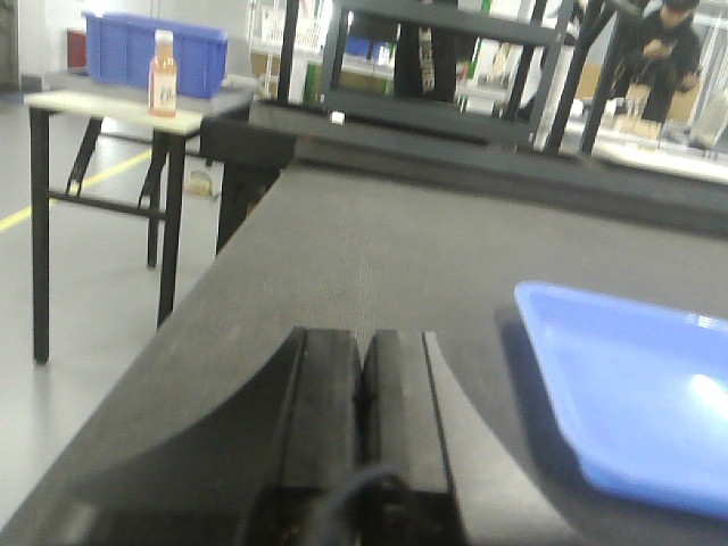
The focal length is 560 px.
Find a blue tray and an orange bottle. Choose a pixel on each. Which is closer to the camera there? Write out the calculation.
Blue tray: at (635, 372), depth ≈ 45.4 cm
Orange bottle: at (163, 67), depth ≈ 121.2 cm
Depths: 45.4 < 121.2
Answer: blue tray
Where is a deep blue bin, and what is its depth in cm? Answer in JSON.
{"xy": [120, 39], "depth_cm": 129.6}
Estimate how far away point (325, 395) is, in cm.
9.2
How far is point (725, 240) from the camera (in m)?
0.970
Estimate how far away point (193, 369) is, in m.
0.371
